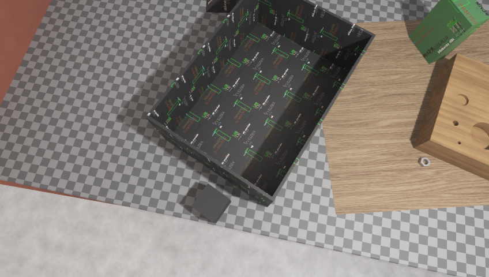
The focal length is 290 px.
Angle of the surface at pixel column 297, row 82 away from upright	90°
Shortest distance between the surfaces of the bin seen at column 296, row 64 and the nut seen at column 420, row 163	7.7 inches
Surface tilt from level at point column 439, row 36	90°
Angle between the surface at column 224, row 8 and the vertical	0°
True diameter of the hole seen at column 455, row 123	0.4 inches
